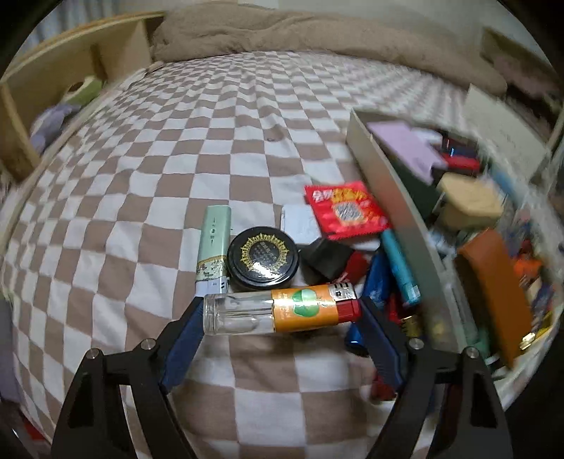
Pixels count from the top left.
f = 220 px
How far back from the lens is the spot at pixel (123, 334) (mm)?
I'd estimate 115 millimetres.
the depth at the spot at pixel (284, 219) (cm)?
That's 17.9 centimetres.
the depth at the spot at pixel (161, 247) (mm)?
Maybe 158 millimetres.
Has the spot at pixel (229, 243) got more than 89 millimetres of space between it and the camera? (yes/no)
yes
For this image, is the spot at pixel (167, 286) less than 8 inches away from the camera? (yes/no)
yes
